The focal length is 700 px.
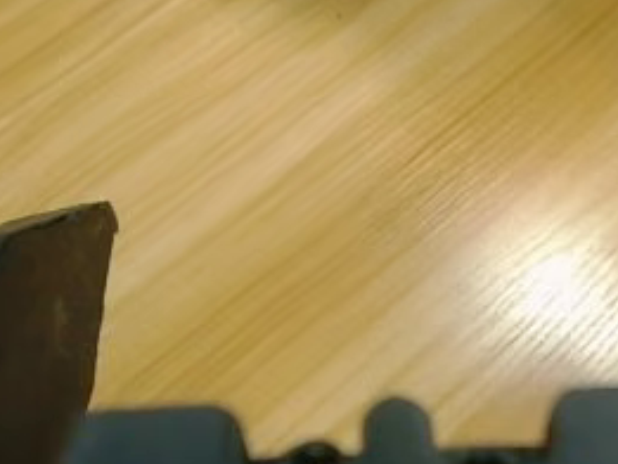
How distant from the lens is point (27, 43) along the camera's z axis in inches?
12.65

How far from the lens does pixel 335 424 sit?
27.8 centimetres

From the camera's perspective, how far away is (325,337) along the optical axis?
28.7 cm

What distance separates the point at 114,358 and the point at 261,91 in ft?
0.425

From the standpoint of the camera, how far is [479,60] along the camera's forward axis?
322 millimetres

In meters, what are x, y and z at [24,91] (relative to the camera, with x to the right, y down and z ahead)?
(-0.120, -0.060, 0.315)

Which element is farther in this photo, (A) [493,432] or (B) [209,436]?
(A) [493,432]

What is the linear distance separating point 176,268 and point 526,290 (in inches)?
5.81

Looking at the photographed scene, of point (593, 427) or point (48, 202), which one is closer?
point (593, 427)

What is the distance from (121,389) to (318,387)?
3.03 inches

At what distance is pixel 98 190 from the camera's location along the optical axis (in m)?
0.303

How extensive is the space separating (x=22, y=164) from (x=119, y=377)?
0.324 ft

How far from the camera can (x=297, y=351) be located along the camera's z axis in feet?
0.937

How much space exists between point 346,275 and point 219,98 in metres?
0.097

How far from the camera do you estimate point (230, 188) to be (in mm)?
304

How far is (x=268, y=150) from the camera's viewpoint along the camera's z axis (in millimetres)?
309

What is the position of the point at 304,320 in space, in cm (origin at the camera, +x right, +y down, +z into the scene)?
(-0.2, 3.7, 28.9)

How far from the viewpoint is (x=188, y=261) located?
0.296m

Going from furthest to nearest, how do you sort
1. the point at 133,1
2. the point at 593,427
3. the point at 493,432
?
the point at 133,1 > the point at 493,432 > the point at 593,427

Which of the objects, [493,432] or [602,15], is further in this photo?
[602,15]

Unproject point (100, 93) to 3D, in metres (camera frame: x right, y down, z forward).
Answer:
(-0.089, -0.059, 0.315)

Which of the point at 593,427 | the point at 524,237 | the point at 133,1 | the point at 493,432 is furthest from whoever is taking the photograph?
the point at 133,1

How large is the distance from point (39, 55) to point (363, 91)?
0.463ft
